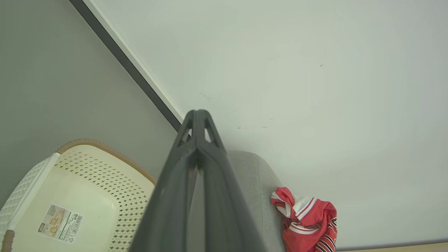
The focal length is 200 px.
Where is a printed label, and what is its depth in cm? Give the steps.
Pixel: (62, 221)
Endpoints: (44, 217), (77, 230)
Size in pixels = sqrt((77 - 44)**2 + (230 - 217)**2) = 35 px
Real size ~ 7.9 cm
Distance = focal length * real size / size in pixels = 200 * 7.9 / 35 = 45.1 cm
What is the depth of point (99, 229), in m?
0.48
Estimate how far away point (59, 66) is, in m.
0.52
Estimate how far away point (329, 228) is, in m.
0.53
